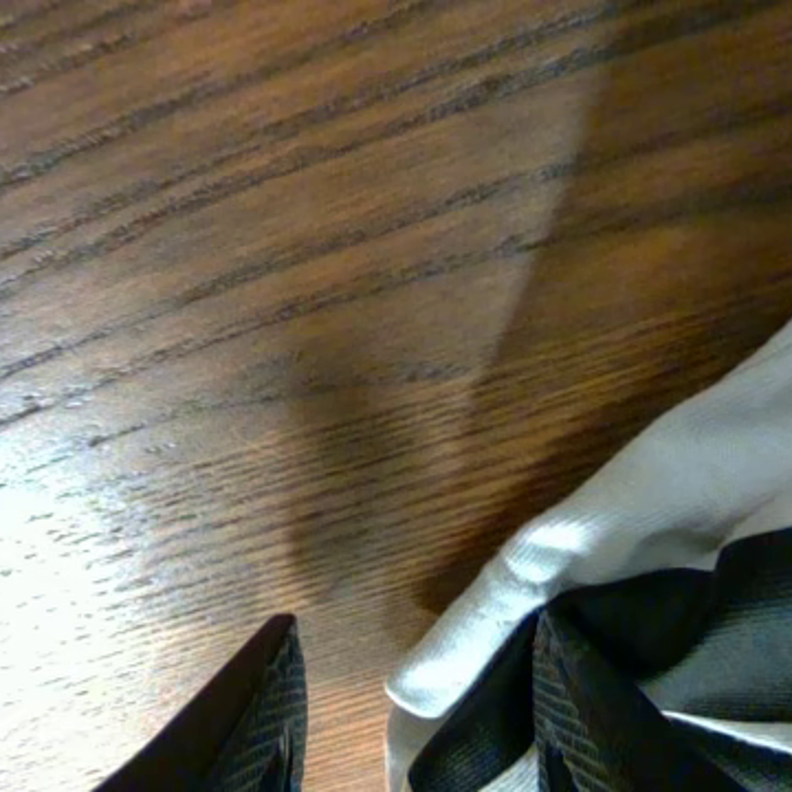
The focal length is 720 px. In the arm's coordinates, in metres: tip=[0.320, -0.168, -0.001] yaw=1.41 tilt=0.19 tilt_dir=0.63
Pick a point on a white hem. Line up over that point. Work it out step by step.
White hem: pixel (467, 647)
Spot straight below the gripper: (413, 618)
Error right in the picture: about 0.007 m
Error up in the picture: about -0.002 m
Picture right, in the arm's axes = (cos(yaw), sin(yaw)) = (cos(1.41), sin(1.41)) = (0.160, 0.987)
Picture up, in the arm's axes = (-sin(yaw), cos(yaw)) = (-0.987, 0.160)
Move = error right * picture right + error up * picture up = 0.007 * (0.160, 0.987) + (-0.002) * (-0.987, 0.160) = (0.003, 0.007) m
Goal = tip + move = (0.320, -0.168) + (0.003, 0.007) = (0.323, -0.161) m
Distance to move = sqrt(0.003^2 + 0.007^2) = 0.008 m
Lined up before moving (within 0.02 m)? 0.008 < 0.02, so yes
